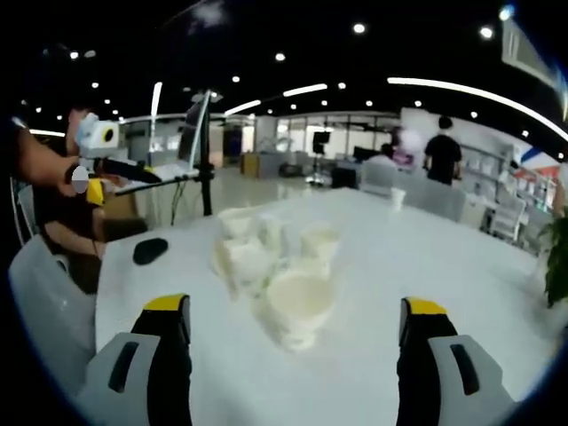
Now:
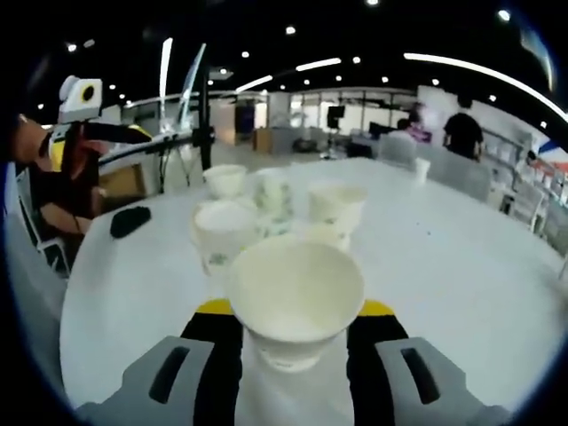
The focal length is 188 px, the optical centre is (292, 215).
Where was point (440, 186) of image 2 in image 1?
[416, 212]
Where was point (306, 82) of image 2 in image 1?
[293, 106]
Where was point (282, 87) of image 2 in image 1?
[269, 111]
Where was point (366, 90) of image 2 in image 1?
[351, 114]
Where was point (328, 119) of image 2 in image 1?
[314, 144]
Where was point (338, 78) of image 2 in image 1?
[324, 103]
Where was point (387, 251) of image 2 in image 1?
[359, 274]
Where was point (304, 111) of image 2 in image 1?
[291, 135]
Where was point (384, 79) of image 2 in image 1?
[369, 103]
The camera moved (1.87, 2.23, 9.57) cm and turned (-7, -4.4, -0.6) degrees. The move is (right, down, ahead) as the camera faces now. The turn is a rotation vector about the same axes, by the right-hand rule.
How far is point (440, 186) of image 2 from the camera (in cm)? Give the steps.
Match in image 1: (416, 212)
Lens distortion: too large to triangulate
Depth by eye ≈ 60.8 cm
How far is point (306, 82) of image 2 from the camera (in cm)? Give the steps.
Match in image 1: (293, 106)
Lens distortion: too large to triangulate
Depth by eye ≈ 466.0 cm
